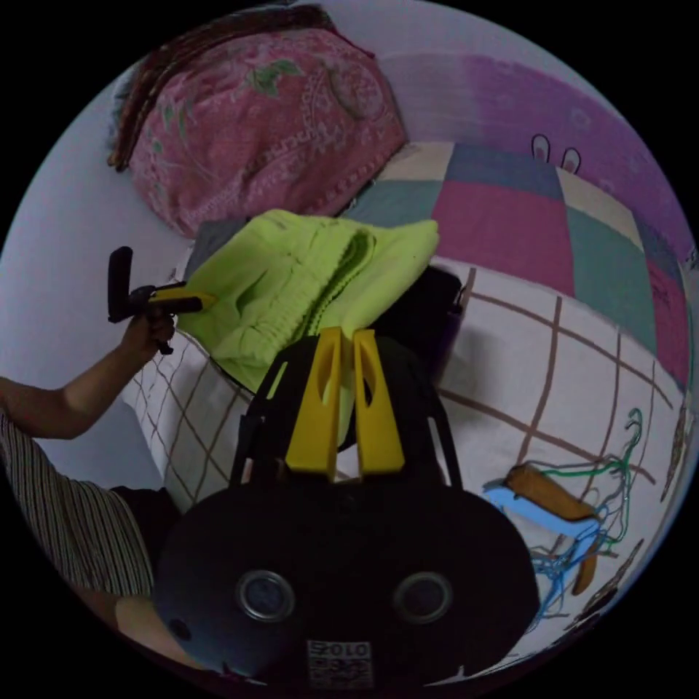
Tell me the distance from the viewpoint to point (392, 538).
0.038 m
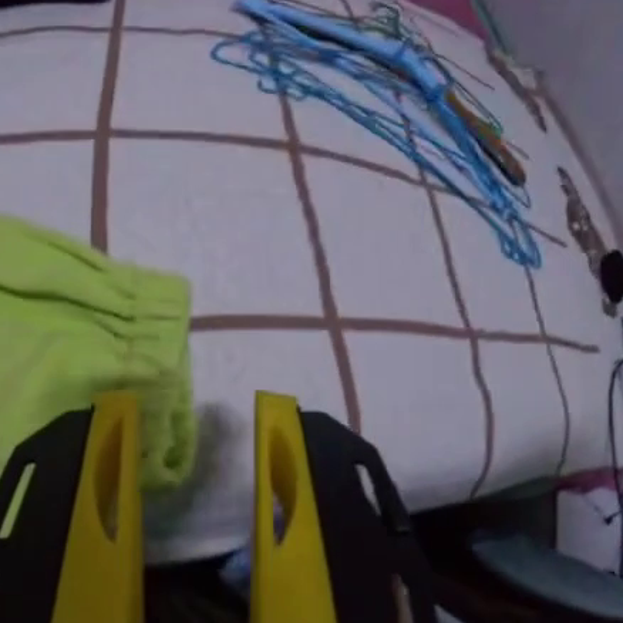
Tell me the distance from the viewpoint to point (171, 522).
0.175 m
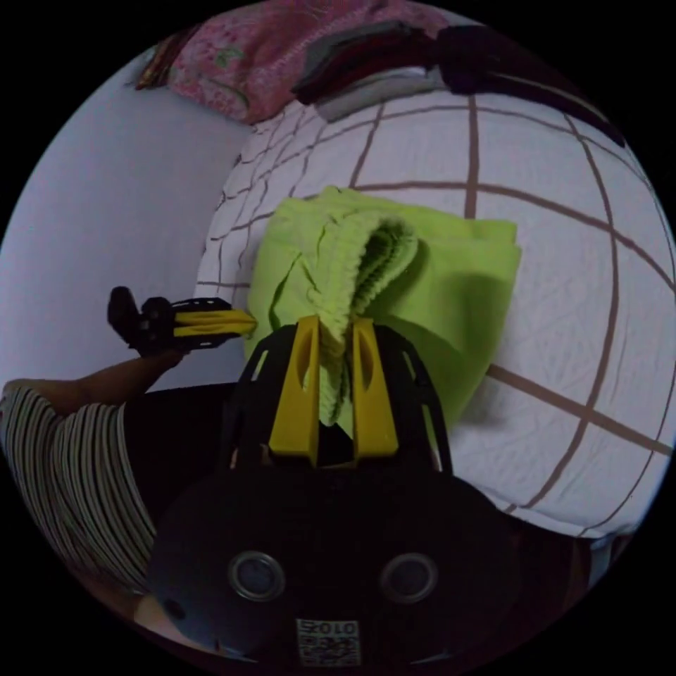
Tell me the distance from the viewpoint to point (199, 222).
0.524 m
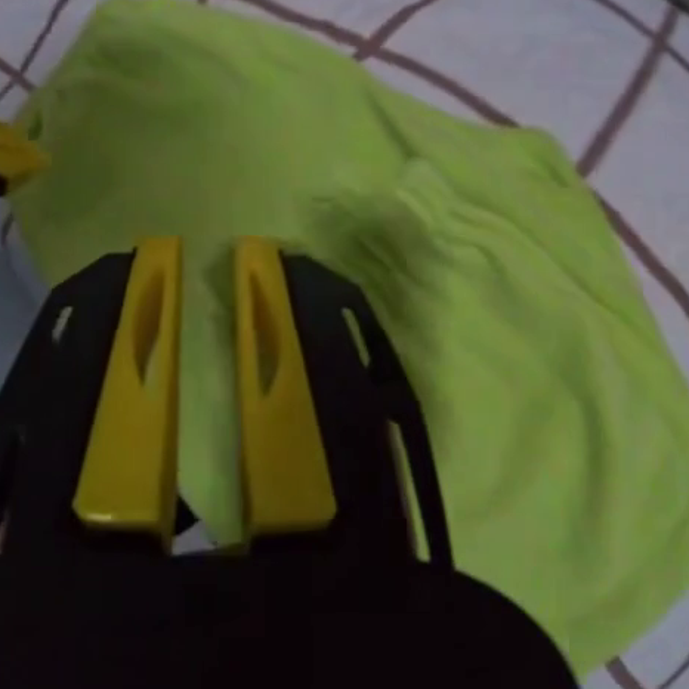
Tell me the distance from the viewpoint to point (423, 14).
0.225 m
